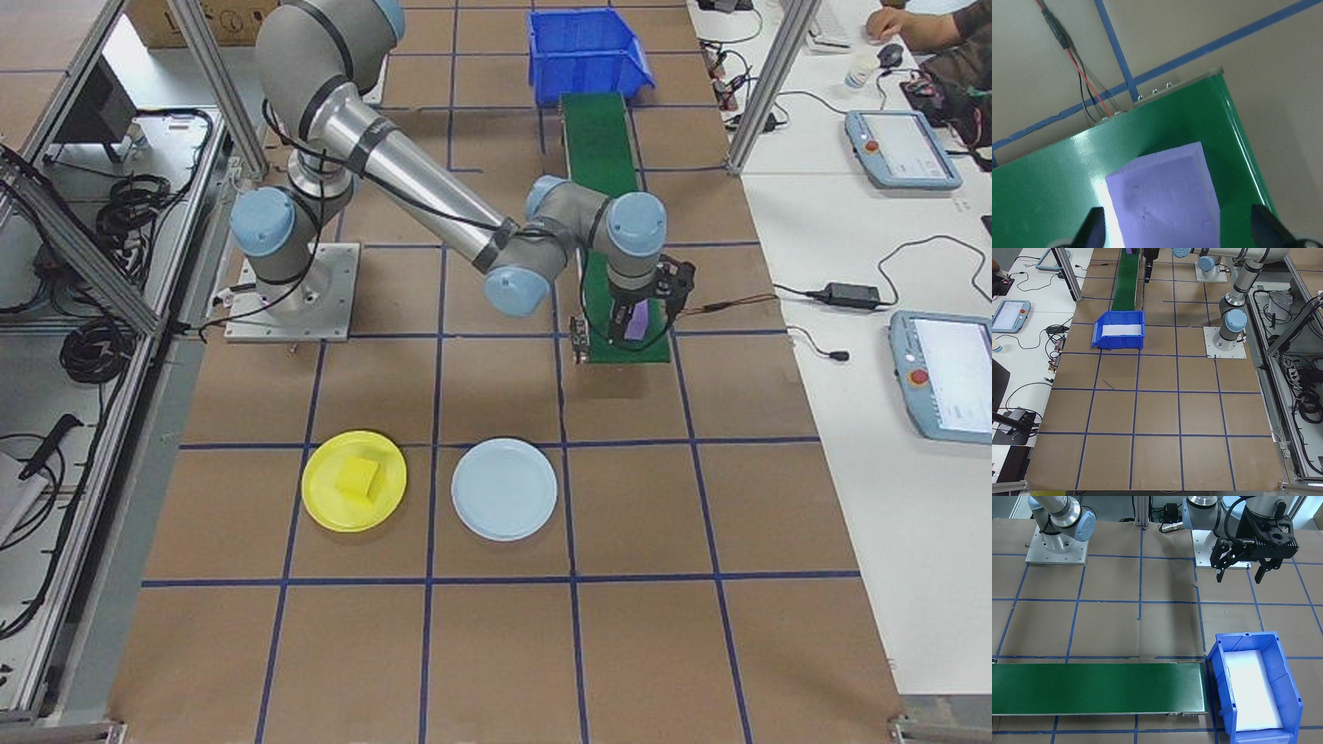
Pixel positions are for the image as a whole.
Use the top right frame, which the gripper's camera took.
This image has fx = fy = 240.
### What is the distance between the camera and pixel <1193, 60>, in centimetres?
26.9 cm

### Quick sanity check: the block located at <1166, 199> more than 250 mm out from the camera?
No

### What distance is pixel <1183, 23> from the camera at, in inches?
10.6 in

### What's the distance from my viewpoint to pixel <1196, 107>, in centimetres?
20.0 cm

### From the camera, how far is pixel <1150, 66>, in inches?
11.1 in

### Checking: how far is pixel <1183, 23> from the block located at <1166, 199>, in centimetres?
20.3 cm

